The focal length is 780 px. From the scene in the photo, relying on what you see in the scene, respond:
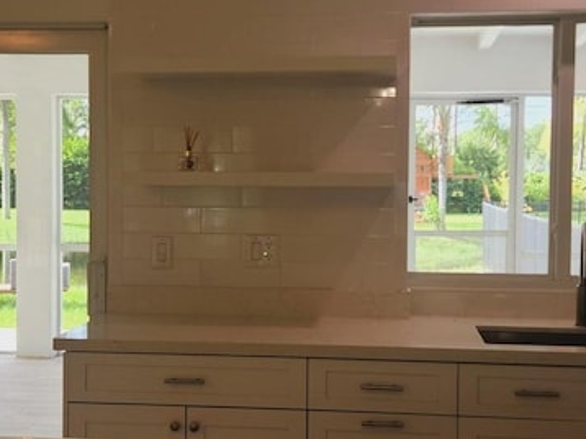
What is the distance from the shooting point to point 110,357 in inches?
92.5

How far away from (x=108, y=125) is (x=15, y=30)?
53 cm

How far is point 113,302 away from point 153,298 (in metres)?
0.16

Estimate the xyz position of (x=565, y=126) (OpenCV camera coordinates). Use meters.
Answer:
(1.03, -0.35, 3.01)

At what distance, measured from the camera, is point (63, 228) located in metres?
3.07

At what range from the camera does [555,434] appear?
2.31 m

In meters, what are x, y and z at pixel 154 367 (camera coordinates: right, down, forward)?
(-0.42, 0.45, 2.35)

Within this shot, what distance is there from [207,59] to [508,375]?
1438 mm

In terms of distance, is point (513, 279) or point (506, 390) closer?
point (506, 390)

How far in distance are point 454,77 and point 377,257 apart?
1930mm

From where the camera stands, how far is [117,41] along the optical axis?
2.91m

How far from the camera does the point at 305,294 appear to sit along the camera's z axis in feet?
9.55

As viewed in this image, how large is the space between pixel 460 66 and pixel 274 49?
1872 mm

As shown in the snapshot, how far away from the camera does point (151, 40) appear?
9.53 feet

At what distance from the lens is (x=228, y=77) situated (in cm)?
286

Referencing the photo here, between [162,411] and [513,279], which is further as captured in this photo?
[513,279]

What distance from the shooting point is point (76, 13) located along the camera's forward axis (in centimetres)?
290

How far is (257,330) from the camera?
255cm

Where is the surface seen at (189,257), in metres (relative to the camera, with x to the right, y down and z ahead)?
(-0.40, 0.15, 2.93)

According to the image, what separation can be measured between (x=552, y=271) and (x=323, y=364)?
3.82ft
